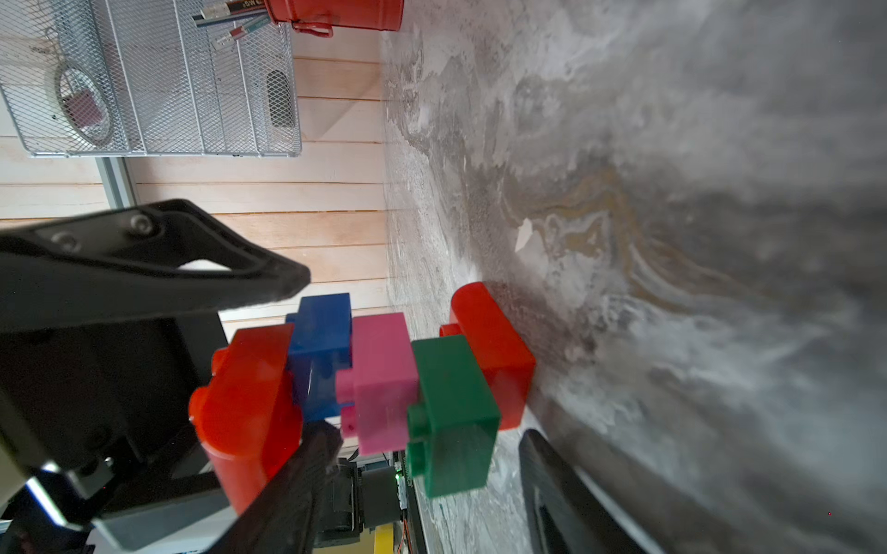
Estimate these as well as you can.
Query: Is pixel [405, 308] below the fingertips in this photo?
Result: no
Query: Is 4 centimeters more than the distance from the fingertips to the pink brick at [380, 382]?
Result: yes
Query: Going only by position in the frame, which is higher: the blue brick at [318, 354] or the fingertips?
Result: the blue brick at [318, 354]
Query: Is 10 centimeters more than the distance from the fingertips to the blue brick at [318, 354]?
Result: yes
